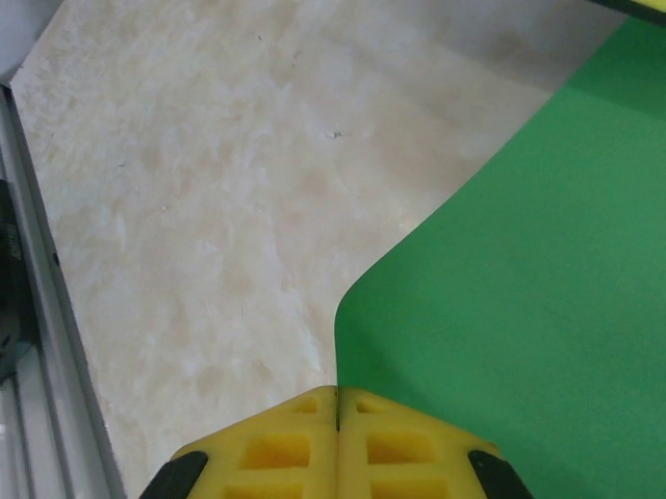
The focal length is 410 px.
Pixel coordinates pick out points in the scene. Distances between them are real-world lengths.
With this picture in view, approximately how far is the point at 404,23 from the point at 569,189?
0.104 metres

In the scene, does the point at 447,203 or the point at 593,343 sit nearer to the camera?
the point at 593,343

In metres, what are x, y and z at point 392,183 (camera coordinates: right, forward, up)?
(0.022, 0.151, 0.026)

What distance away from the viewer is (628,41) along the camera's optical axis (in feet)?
0.387

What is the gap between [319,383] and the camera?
0.144 m

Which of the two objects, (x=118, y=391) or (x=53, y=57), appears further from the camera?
(x=53, y=57)

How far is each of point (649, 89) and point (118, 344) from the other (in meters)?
0.241

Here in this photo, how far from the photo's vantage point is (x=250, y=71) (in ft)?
0.716

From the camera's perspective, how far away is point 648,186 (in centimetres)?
10.4

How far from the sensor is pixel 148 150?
25.1 centimetres

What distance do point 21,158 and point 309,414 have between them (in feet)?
1.379

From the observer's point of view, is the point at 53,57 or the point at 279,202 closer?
the point at 279,202

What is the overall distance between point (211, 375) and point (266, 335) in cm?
3.3

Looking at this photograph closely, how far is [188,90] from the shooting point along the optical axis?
0.245 metres

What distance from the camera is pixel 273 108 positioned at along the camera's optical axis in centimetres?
19.9

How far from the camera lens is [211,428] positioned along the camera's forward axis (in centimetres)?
16.3

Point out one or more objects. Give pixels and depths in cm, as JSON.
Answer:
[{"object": "sheet", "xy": [520, 261], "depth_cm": 11.6}]

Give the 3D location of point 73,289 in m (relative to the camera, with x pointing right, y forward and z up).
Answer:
(-0.161, 0.251, -0.022)
